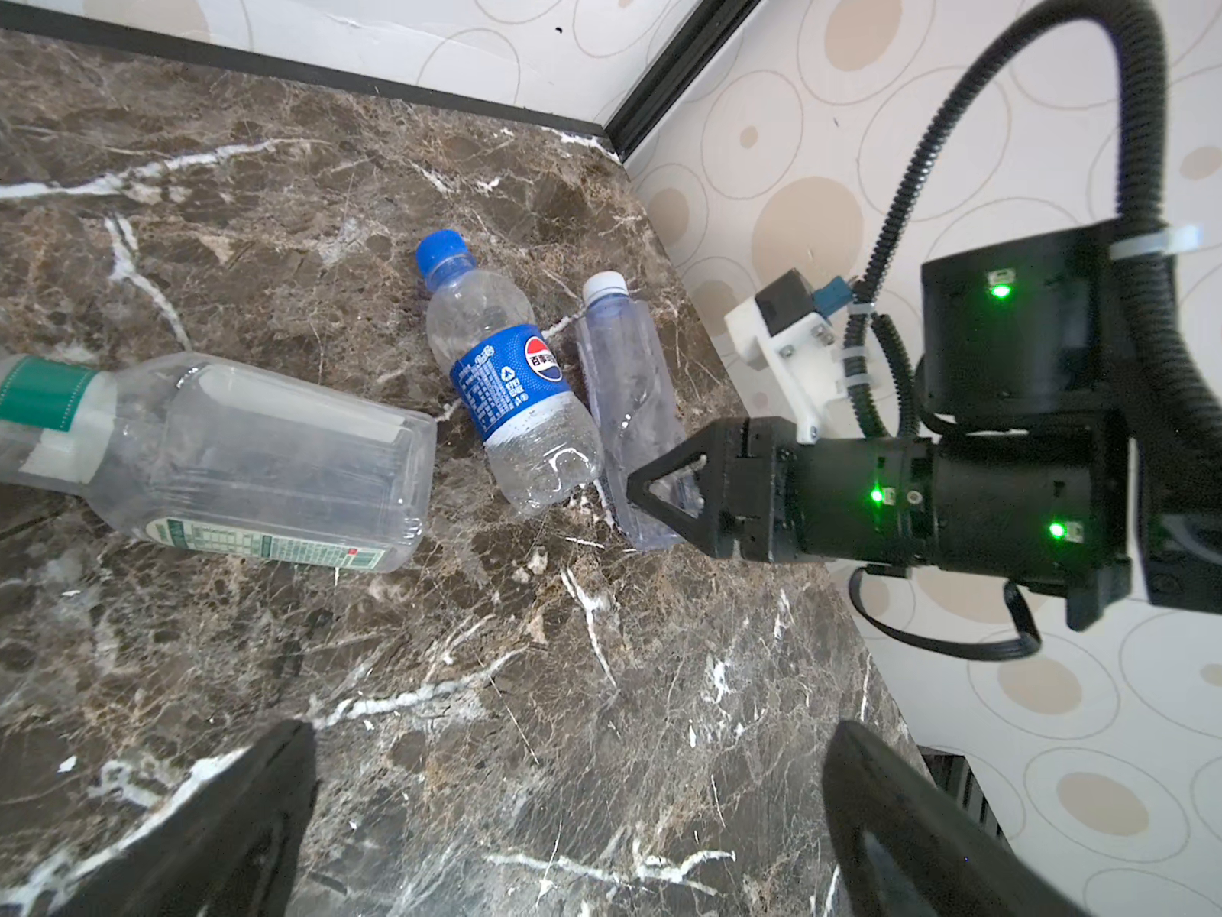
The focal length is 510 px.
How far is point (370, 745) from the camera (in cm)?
21.8
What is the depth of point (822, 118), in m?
0.463
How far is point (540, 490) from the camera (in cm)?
26.5
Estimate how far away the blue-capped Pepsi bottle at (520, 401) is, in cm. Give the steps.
Actual size ≈ 15.7 cm
Edges: (436, 232), (567, 496)
Apparent size = √((567 - 436)² + (496 - 232)²) = 295 px
Distance = focal length × actual size / apparent size = 510 × 15.7 / 295 = 27.1 cm
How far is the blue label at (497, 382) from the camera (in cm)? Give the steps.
Actual size ≈ 5.3 cm
Edges: (464, 402), (550, 351)
Apparent size = √((550 - 464)² + (402 - 351)²) = 100 px
Distance = focal length × actual size / apparent size = 510 × 5.3 / 100 = 27.0 cm
